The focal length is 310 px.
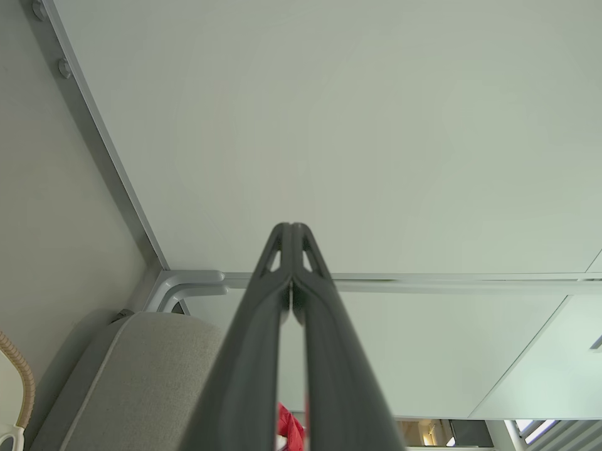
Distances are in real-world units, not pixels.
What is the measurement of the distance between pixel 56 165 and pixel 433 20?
0.71 metres

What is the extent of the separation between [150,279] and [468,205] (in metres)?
0.87

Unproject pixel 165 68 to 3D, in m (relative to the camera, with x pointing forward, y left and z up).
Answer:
(0.513, 0.237, 0.277)

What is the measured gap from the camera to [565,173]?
0.61 meters

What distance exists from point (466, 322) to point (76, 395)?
3.270ft

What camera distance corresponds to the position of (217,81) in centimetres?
52.6

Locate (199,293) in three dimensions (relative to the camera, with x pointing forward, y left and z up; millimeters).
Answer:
(920, 307, -206)

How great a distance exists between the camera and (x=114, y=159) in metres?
0.64

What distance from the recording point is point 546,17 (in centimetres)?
44.4

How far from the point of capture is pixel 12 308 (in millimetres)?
469

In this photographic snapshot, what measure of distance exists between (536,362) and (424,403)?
48.9 cm

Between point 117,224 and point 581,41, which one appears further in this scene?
point 117,224

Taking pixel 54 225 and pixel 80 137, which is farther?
pixel 80 137

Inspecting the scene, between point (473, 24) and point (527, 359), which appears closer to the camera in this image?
point (473, 24)

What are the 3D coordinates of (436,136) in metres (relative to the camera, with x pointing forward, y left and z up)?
(0.578, -0.251, 0.165)

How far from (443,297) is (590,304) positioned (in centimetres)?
41.3

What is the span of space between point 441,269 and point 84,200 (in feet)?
2.86

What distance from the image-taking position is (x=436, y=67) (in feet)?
1.64

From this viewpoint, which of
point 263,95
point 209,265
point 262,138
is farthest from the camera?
point 209,265

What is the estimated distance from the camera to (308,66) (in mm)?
506

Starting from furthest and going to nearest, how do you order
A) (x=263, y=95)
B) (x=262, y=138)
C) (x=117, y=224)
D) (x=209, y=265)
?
1. (x=209, y=265)
2. (x=117, y=224)
3. (x=262, y=138)
4. (x=263, y=95)

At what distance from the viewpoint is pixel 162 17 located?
46.1 cm

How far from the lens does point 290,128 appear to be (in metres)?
0.58
